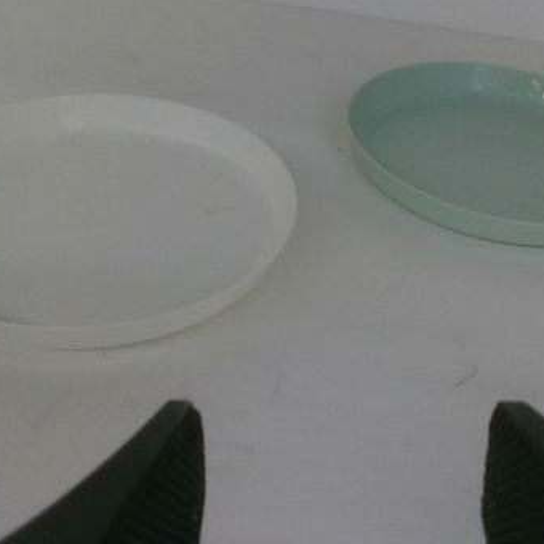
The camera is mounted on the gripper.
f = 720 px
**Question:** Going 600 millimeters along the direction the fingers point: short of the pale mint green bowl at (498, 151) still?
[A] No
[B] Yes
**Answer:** A

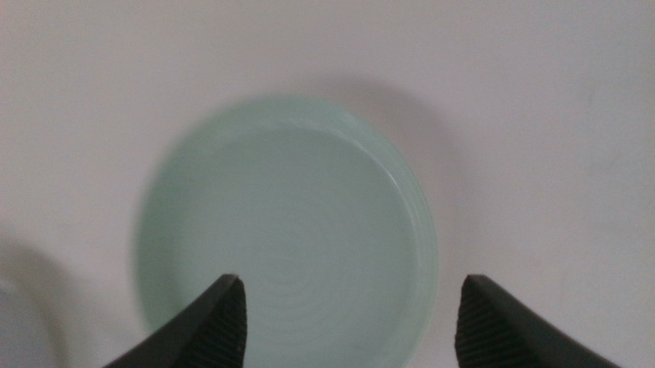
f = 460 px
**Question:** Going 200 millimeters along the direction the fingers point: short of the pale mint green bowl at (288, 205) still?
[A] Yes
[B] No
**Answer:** B

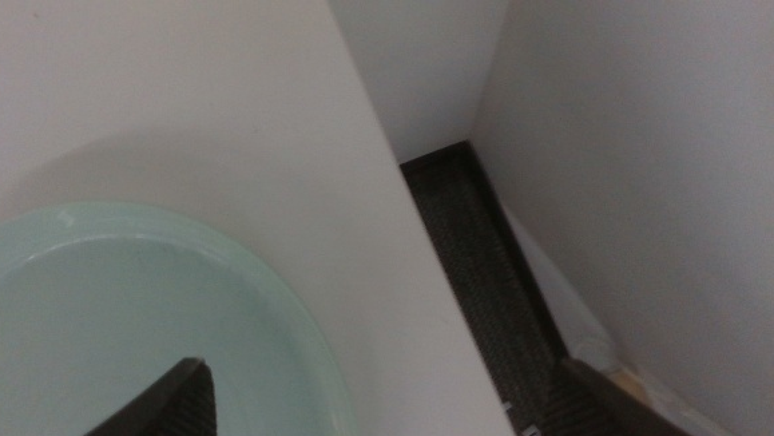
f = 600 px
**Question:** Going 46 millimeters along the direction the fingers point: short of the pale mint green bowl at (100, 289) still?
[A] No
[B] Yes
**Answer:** B

